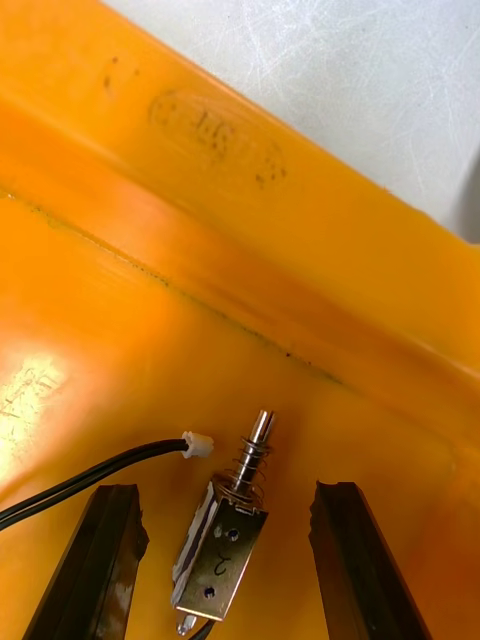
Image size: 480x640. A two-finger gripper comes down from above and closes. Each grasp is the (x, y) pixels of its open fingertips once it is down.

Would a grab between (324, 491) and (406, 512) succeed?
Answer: No

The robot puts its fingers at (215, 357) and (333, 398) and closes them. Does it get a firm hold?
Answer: No

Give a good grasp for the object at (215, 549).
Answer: [[163, 483], [285, 523]]

